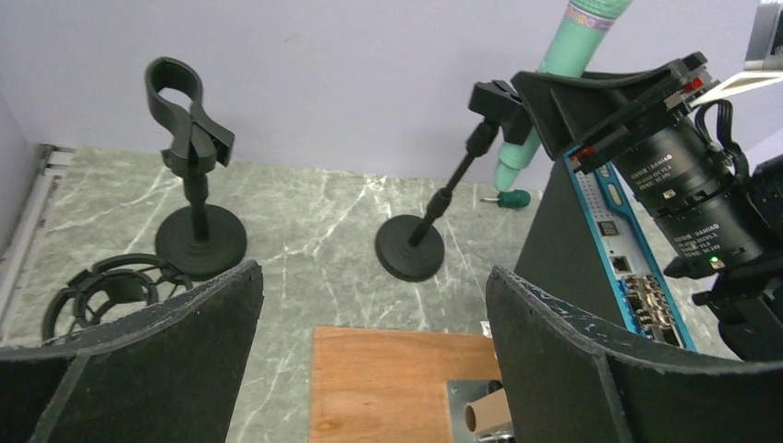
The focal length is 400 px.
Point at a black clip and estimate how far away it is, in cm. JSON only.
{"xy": [202, 142], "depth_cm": 33.3}
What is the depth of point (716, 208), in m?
0.26
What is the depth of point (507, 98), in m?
0.38
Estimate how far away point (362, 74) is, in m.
0.52
